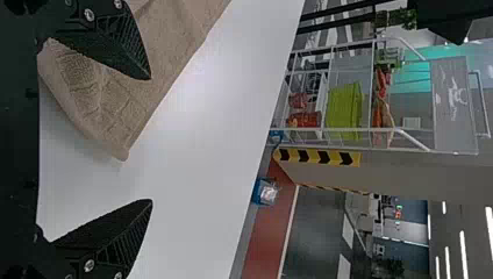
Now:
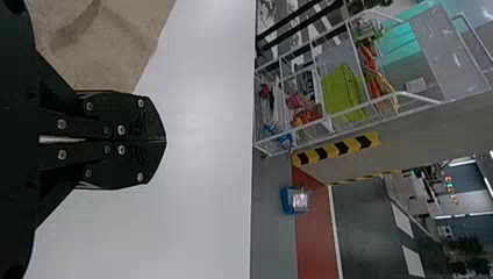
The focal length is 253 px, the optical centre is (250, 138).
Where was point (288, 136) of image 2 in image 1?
[280, 133]
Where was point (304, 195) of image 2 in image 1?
[273, 190]
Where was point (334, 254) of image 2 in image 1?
[281, 248]
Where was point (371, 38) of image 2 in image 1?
[390, 66]
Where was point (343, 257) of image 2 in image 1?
[289, 251]
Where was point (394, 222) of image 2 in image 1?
[341, 231]
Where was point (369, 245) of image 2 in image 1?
[313, 247]
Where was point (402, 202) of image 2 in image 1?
[354, 216]
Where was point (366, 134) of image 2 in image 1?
[351, 152]
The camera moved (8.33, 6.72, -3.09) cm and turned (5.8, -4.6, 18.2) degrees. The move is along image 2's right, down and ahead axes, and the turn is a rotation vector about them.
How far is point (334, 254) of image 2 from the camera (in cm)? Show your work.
Same point in image 1: (281, 248)
Lens distortion: small
Corrected for the turn = (281, 248) rotated by (-5.8, 4.6, -18.2) degrees = (343, 262)
Shift in x = 343 − 334 = 9 px, too small to triangulate
Depth ≈ 265.9 cm
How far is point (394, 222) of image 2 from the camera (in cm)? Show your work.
Same point in image 1: (341, 231)
Lens distortion: small
Corrected for the turn = (341, 231) rotated by (-5.8, 4.6, -18.2) degrees = (399, 225)
Shift in x = 399 − 394 = 5 px, too small to triangulate
Depth ≈ 553.4 cm
